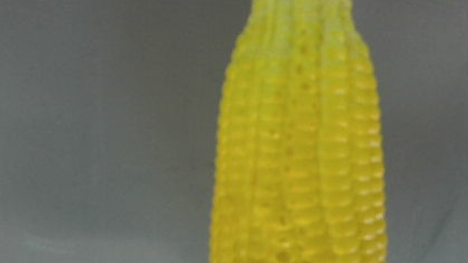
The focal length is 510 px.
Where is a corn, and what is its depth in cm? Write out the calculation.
Pixel: (298, 228)
Opposite edges: (216, 172), (382, 172)
Size in the image = 382 - 216 = 166 px
Real size: about 4.3 cm
Depth = focal length * real size / size in the image = 510 * 4.3 / 166 = 13.2 cm
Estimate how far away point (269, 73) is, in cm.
12.7
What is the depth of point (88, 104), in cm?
18.4
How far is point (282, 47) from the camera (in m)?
0.127
